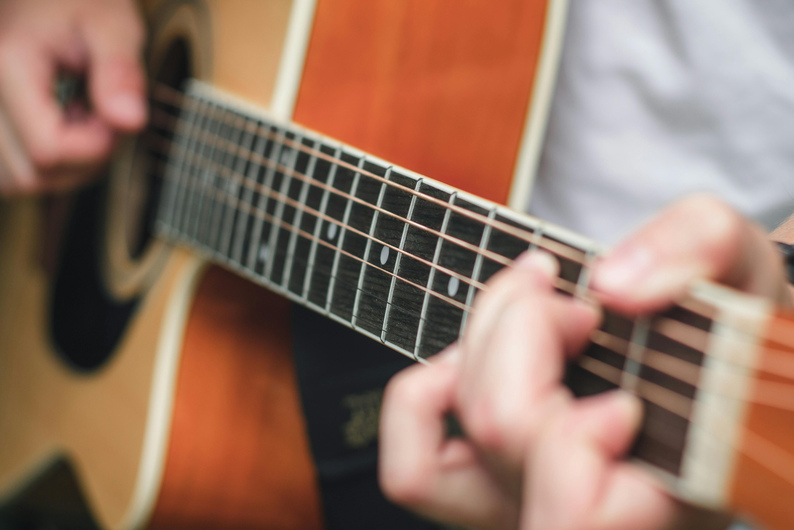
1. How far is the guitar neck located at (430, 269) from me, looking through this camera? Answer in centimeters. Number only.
41.5
